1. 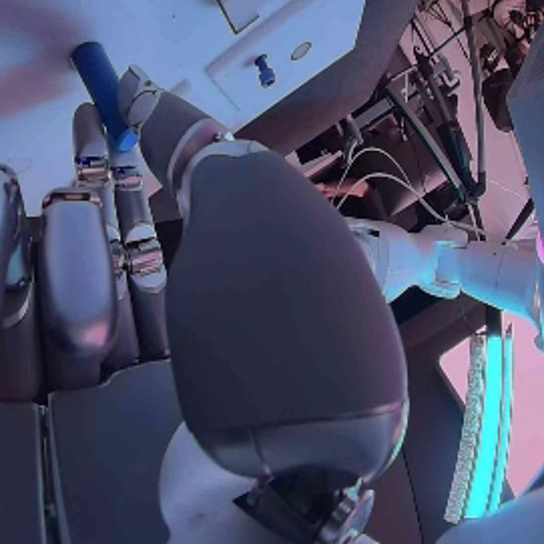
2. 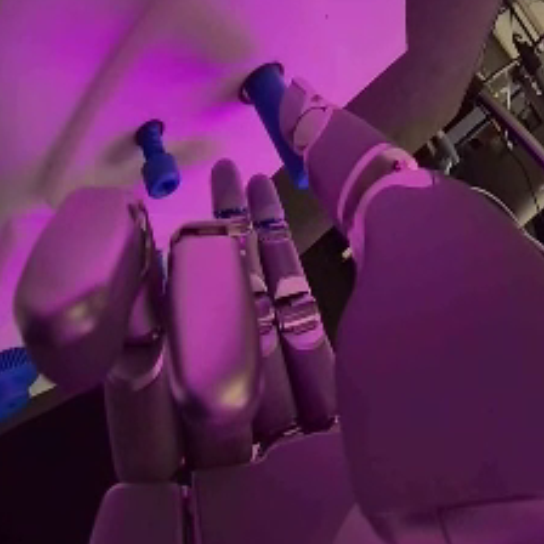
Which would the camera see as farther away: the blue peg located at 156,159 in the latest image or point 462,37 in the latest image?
point 462,37 in the latest image
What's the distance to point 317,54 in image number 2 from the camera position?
15.2 cm
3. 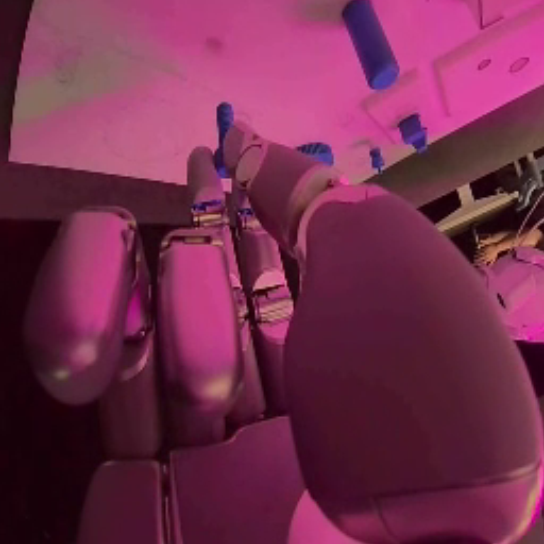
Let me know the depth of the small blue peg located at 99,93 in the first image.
9.6 cm
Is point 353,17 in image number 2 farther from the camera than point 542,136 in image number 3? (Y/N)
N
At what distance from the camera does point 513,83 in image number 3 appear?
20.7 cm
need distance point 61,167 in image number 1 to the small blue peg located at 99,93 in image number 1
12.7 cm
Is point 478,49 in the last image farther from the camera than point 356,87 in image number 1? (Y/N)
N
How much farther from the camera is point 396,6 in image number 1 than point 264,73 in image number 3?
10.0 cm
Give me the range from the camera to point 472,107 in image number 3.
24.8 cm
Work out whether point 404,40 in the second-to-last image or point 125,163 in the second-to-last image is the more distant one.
point 404,40 in the second-to-last image
